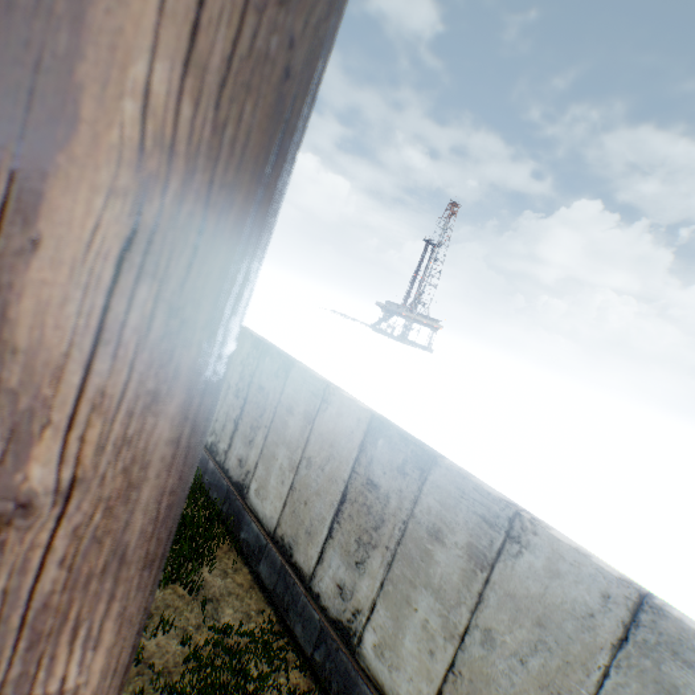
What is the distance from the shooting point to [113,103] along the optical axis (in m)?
0.22

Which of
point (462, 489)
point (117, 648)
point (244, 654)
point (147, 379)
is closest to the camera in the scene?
point (147, 379)

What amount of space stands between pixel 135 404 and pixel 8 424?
0.20 ft

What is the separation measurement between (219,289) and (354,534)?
6.26m

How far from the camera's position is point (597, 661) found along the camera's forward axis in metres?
3.44

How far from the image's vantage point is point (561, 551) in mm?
3848

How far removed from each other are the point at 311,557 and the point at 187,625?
6.48 ft

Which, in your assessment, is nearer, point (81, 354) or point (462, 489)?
point (81, 354)

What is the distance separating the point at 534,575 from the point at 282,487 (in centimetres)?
457

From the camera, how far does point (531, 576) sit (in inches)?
158

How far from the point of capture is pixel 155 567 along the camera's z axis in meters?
0.34

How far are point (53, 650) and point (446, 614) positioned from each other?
5330mm

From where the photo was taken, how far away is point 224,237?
27cm

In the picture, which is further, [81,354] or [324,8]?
[324,8]

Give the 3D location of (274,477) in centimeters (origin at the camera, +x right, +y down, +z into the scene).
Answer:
(-130, 238, 769)

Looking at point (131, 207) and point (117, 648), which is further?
point (117, 648)

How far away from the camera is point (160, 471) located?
299 millimetres

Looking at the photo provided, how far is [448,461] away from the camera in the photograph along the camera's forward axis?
514cm

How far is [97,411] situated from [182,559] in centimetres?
853

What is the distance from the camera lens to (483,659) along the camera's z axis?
418 cm

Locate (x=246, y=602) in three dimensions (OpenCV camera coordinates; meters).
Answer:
(-1.64, 4.24, 6.92)

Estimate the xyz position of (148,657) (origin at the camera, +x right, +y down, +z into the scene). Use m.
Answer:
(-2.57, 4.06, 5.51)

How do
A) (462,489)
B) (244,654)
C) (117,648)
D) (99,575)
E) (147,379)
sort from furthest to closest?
1. (244,654)
2. (462,489)
3. (117,648)
4. (99,575)
5. (147,379)
